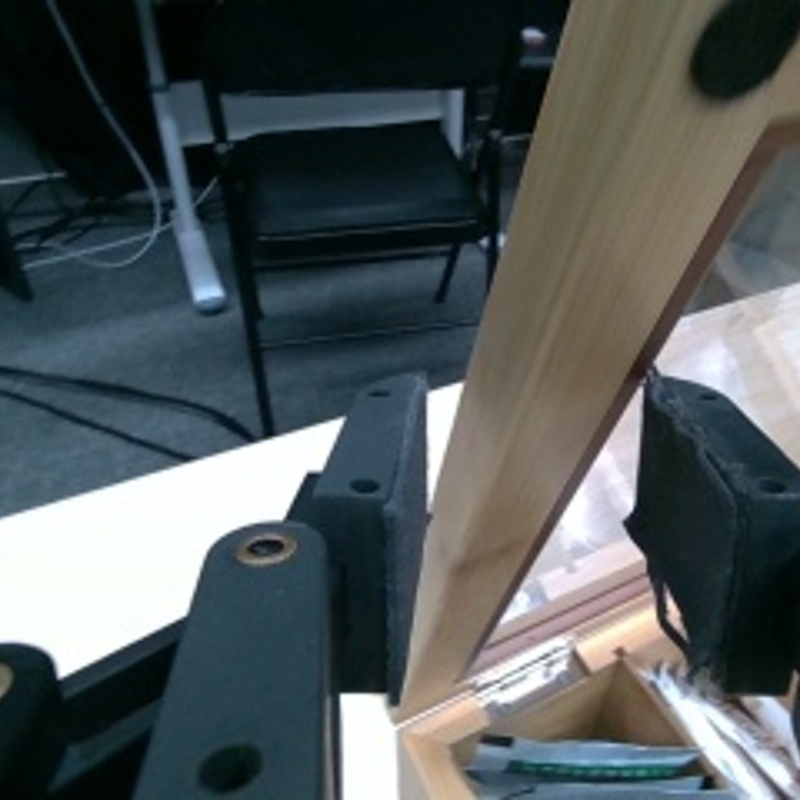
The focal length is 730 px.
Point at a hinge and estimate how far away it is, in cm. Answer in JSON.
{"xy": [541, 671], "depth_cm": 24.3}
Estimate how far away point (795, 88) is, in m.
0.068
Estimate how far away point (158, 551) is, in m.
0.364
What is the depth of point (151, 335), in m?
1.553
